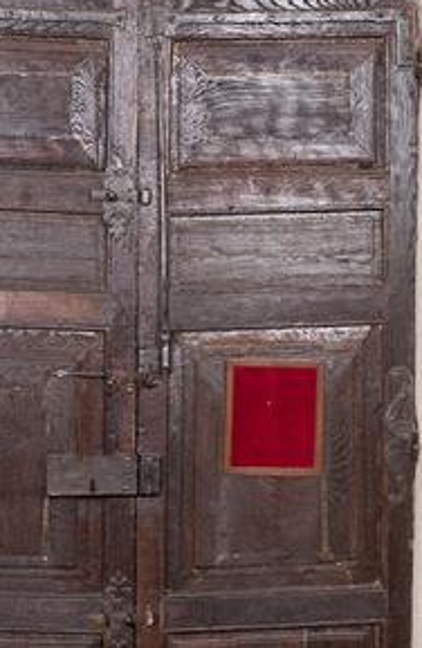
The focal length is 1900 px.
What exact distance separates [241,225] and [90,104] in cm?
48

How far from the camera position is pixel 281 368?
15.7ft

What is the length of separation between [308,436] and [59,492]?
0.64 meters

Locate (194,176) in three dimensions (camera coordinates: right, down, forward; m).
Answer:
(-0.04, -0.37, 4.75)

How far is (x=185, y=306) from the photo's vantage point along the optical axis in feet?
15.6

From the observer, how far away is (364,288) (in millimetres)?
4785

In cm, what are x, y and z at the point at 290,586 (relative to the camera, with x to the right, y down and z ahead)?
(20, 66, 479)

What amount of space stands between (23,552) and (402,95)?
149 centimetres

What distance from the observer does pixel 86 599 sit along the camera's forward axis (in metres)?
4.72

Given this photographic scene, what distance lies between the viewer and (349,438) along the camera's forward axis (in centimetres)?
481

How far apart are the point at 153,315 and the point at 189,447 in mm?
348

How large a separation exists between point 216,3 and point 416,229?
759mm

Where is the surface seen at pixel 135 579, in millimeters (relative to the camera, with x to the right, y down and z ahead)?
(-188, 637, 4737)

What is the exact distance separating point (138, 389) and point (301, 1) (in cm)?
106

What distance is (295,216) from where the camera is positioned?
476 cm

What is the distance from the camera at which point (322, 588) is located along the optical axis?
15.7ft

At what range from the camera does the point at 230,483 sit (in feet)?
15.7

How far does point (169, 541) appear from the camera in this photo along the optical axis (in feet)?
15.6
